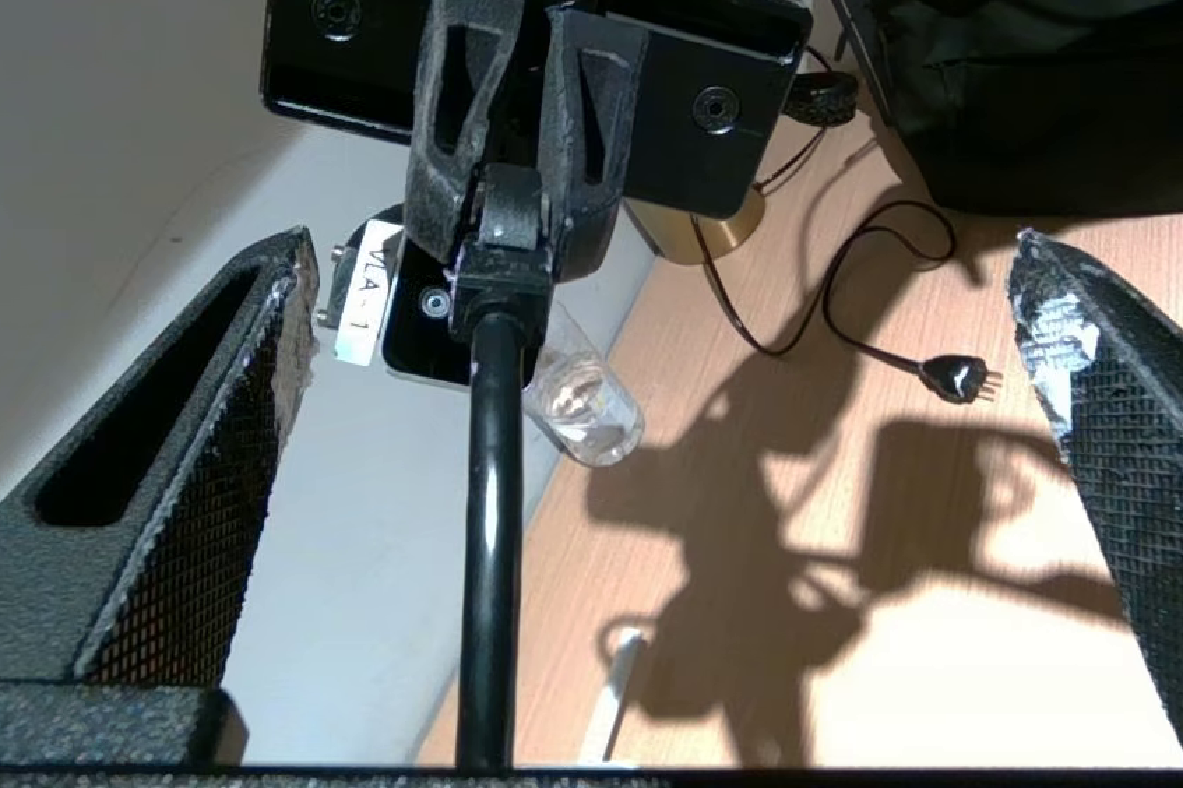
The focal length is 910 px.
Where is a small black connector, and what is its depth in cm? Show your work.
Pixel: (957, 377)
Edge pixels: (921, 380), (1000, 380)
Size in the image = 1000 - 921 = 79 px
Actual size ≈ 5.3 cm
Distance = focal length * actual size / size in the image = 910 * 5.3 / 79 = 61.1 cm
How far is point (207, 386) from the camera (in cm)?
9.3
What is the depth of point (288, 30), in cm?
19.3
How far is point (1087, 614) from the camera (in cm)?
49.1
